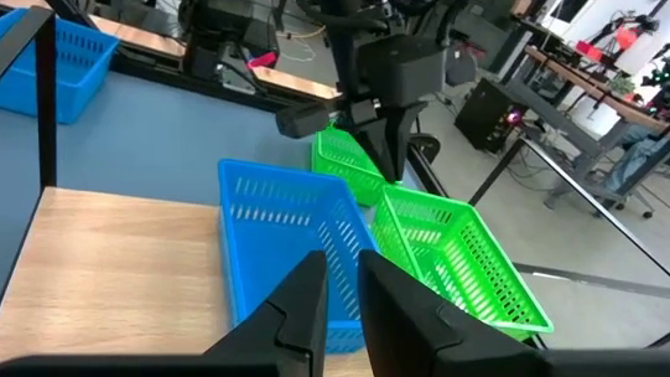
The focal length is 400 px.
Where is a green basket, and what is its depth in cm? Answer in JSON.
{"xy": [432, 235], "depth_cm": 41.9}
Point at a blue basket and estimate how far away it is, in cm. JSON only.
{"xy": [86, 46], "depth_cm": 60.0}
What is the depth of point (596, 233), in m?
3.306
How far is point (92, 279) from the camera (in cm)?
26.7
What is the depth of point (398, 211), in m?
0.386
